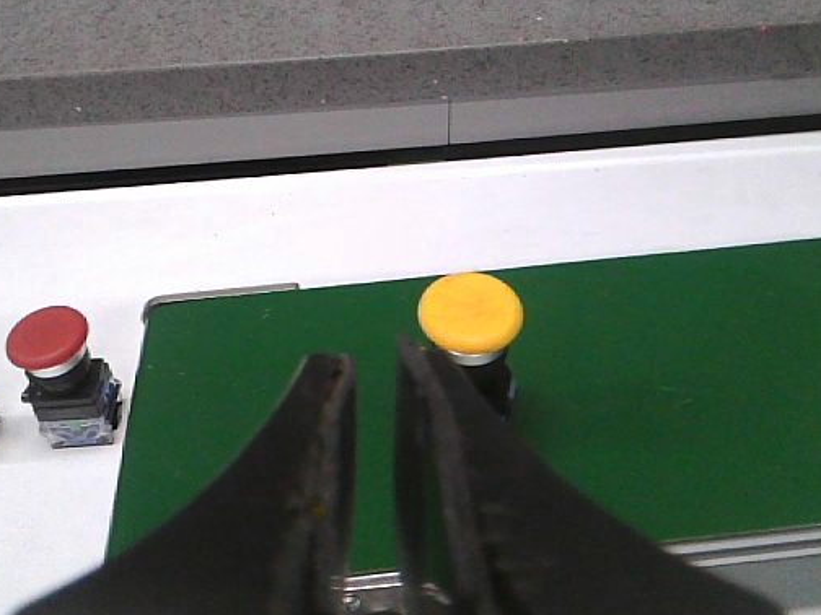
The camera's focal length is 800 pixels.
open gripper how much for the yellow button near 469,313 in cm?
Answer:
Just about 3.9 cm.
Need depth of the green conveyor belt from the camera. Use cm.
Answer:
Close to 34.8 cm.
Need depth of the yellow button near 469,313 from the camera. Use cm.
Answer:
The yellow button near 469,313 sits about 30.5 cm away.
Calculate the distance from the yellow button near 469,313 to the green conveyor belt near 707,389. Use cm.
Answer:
Approximately 12.2 cm.
